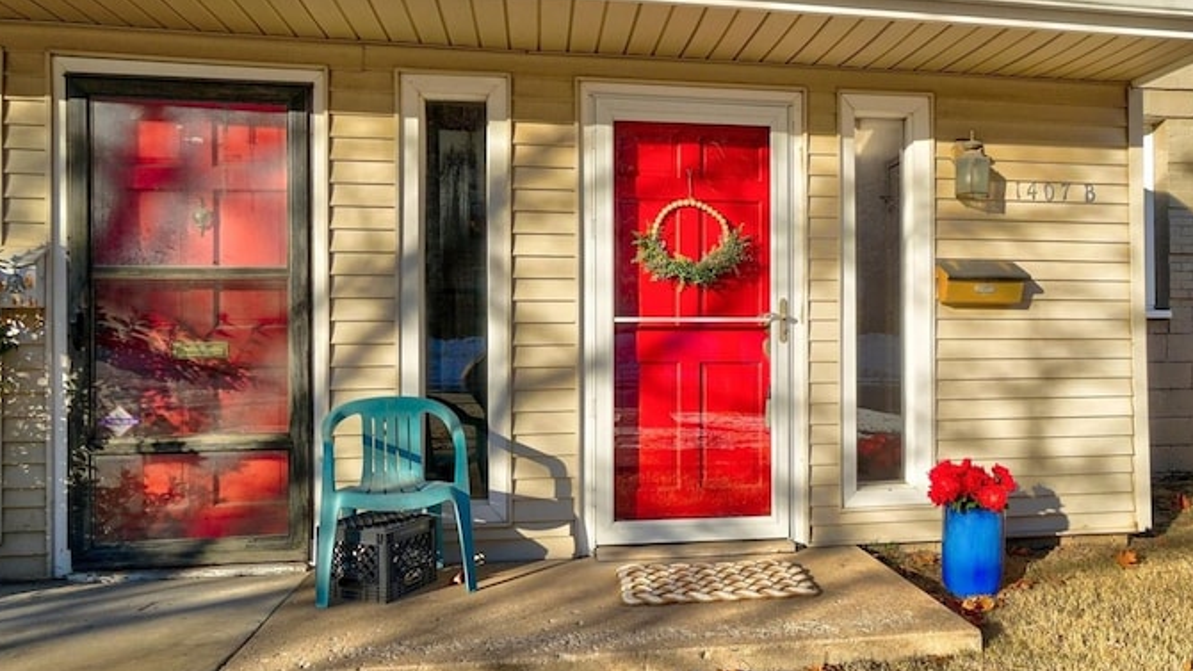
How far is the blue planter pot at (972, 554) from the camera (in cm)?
347.3
